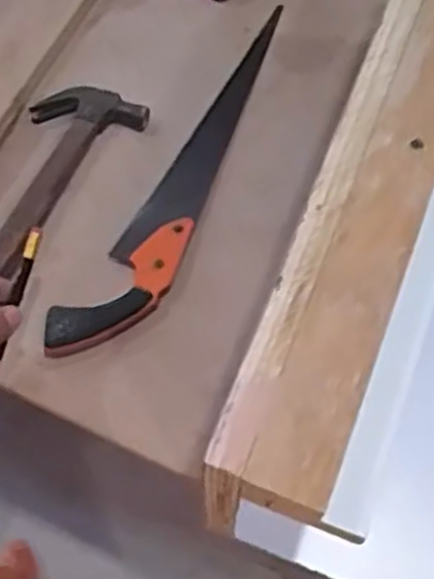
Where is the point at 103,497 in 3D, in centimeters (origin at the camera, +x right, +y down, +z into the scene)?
(-19.2, 34.9, 131.6)

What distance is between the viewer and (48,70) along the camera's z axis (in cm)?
72.4

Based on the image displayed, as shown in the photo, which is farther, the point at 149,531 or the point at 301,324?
the point at 149,531

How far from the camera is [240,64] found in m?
0.73

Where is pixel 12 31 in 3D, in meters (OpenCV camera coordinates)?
(-0.196, -0.247, 0.739)

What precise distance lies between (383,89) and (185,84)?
1.054 feet

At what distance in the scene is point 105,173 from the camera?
27.34 inches

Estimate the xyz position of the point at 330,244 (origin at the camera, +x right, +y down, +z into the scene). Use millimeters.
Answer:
(58, -23, 398)

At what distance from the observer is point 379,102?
0.43 metres

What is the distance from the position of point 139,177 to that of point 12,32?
7.80 inches

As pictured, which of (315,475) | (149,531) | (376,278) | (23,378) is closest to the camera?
(315,475)

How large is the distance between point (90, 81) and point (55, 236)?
0.496 feet

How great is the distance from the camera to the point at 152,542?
1.30 meters

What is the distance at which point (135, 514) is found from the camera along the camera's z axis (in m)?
1.31

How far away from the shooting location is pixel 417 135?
423mm

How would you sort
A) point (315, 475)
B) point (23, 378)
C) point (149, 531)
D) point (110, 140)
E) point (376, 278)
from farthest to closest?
point (149, 531), point (110, 140), point (23, 378), point (376, 278), point (315, 475)

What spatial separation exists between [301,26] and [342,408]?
508 millimetres

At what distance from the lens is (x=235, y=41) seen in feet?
2.45

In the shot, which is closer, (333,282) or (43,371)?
(333,282)

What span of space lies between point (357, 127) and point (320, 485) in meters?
0.19

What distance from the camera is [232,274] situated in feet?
2.11

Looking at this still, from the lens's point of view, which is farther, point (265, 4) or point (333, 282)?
point (265, 4)

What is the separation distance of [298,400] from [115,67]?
464mm
